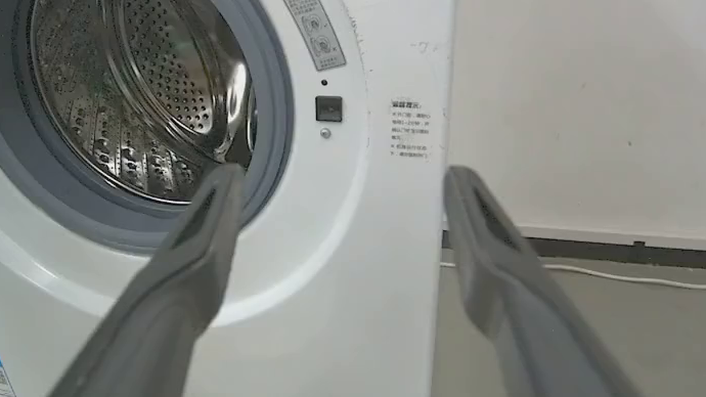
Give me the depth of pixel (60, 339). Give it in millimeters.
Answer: 582 millimeters
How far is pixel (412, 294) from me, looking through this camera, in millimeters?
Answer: 462 millimeters
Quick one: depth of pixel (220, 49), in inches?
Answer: 30 inches
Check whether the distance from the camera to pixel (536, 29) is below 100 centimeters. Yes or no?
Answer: yes
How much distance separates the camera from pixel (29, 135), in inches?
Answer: 21 inches
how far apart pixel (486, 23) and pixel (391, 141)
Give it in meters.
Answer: 0.55 meters
